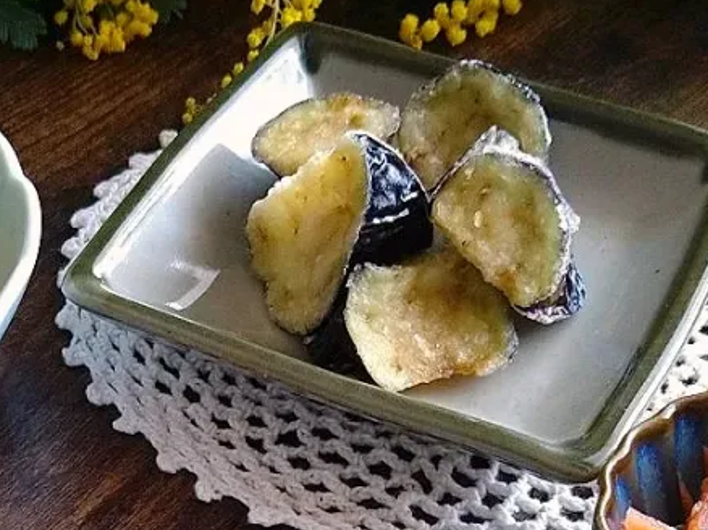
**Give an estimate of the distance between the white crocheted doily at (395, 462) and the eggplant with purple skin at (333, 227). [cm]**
~5.5 centimeters.

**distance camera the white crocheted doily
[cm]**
~50.4 centimeters.

